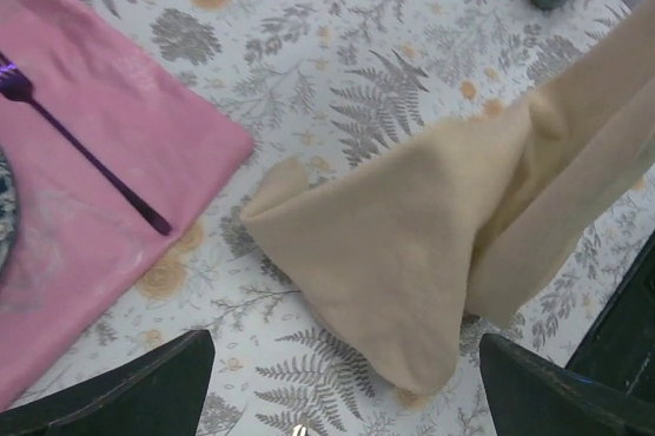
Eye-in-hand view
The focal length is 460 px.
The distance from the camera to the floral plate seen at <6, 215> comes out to 13.0 inches.
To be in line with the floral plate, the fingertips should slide 9.7 inches to the left.
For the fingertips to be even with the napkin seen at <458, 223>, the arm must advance 5.4 inches.
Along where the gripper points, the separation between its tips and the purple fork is 11.0 inches.
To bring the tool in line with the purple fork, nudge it left.
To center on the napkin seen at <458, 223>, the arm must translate right.
